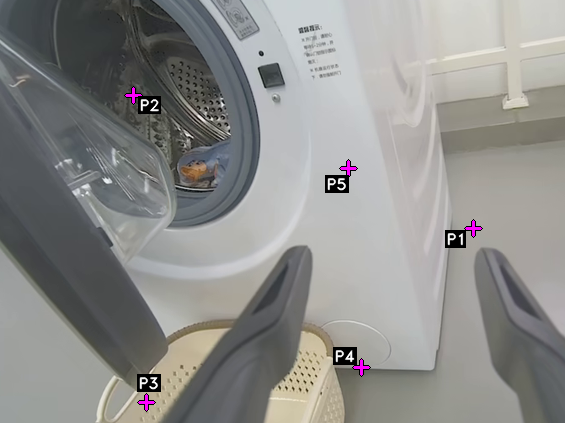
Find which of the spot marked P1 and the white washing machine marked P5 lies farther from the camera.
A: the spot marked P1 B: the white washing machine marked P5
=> A
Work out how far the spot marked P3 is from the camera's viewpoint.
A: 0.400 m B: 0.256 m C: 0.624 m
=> C
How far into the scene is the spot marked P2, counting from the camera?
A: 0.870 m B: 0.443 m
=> A
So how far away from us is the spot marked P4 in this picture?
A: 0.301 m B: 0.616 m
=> B
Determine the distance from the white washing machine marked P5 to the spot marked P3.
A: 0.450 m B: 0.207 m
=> A
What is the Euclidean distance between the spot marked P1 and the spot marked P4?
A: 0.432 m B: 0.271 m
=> A
